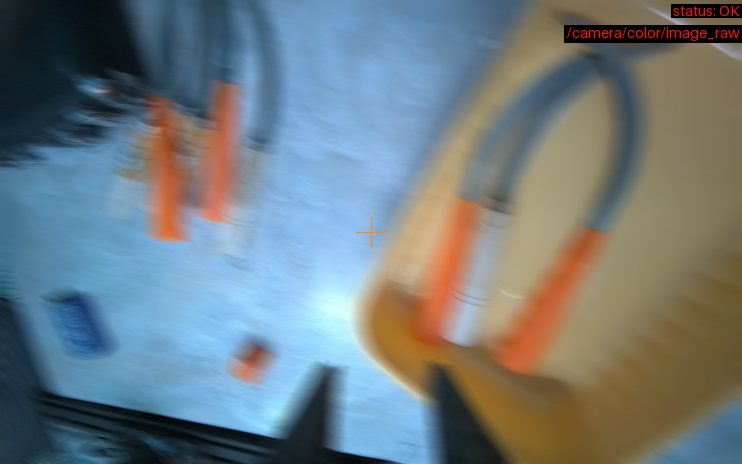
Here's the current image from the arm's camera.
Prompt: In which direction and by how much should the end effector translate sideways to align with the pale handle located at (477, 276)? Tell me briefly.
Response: It's 0.09 m right.

